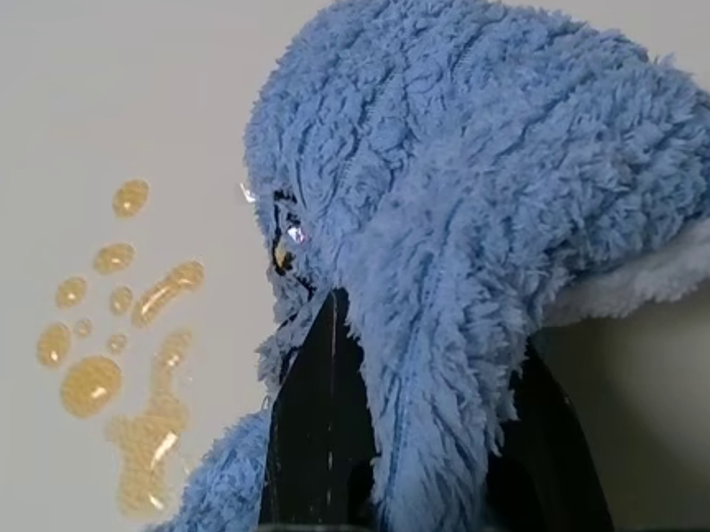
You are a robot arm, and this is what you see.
Prompt: How long would a straight line from the rag near (497, 265) to the point at (526, 230) be?
Response: approx. 0.7 cm

Prompt: Estimate the distance that separates the point at (480, 348) and the point at (592, 278).
Response: approx. 3.0 cm

Prompt: In this photo, does the point at (587, 199) lie less than 19 cm from the point the shot was taken from? Write 1 for yes and 0 for no.
Response: 1

Prompt: What distance is the rag near (497, 265) from the camera at?
Response: approx. 8.9 cm

Prompt: how far away is the point at (576, 150) from the camera in this shot
Response: approx. 9.4 cm

Prompt: Give the depth of the point at (592, 278) relative to the camera.
Response: approx. 10.2 cm

